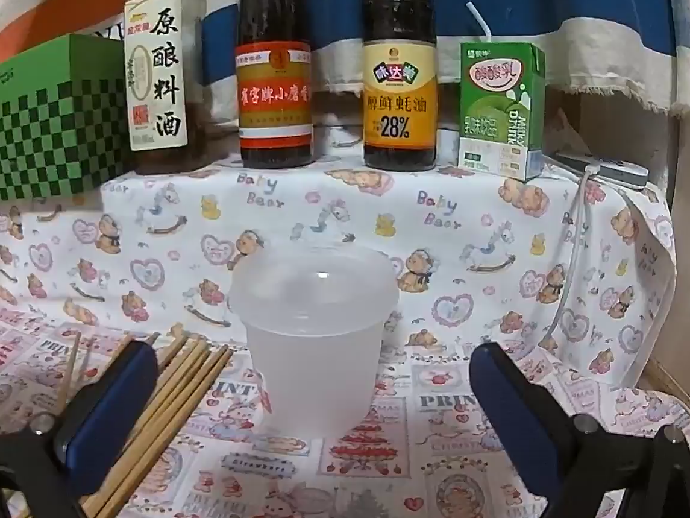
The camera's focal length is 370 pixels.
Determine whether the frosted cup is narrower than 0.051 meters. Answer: no
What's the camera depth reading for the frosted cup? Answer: I'd estimate 0.173 meters.
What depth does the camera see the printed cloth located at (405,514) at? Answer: Depth: 0.149 meters.
